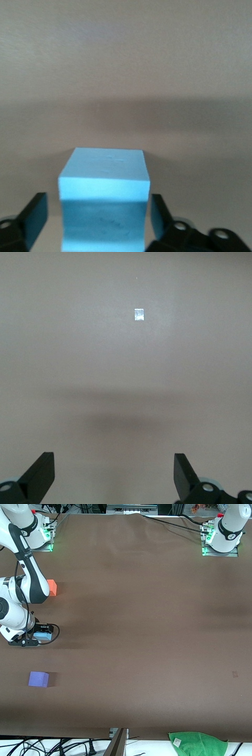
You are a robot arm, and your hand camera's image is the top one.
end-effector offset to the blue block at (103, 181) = Right: 0.003 m, then up: 0.027 m, then back: 0.027 m.
